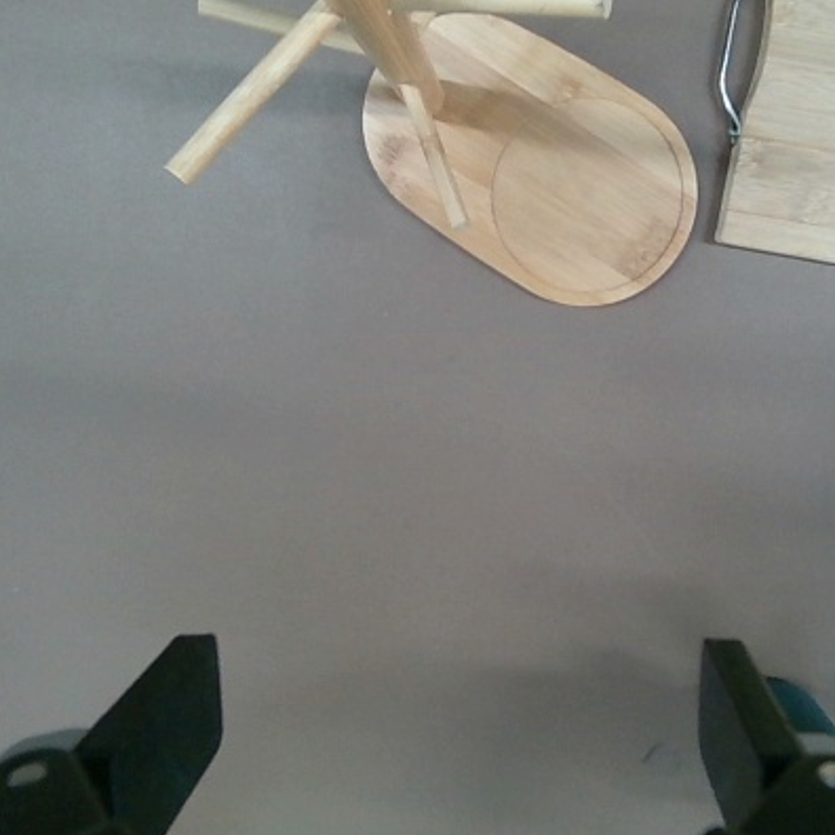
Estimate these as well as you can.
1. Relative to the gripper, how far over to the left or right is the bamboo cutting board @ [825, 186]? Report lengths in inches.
Measured left/right from the fingertips, the bamboo cutting board @ [825, 186] sits 8 inches to the right.
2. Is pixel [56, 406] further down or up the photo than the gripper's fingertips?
In the photo, pixel [56, 406] appears further up.
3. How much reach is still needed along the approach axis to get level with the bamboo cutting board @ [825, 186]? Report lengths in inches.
Projected onto the approach axis, the distance from the fingertips to the bamboo cutting board @ [825, 186] comes to 14 inches.
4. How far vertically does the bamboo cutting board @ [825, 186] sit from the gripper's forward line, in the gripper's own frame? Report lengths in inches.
Relative to where the jaws point in the wrist view, the bamboo cutting board @ [825, 186] is 6 inches up.
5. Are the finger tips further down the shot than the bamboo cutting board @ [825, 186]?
Yes.
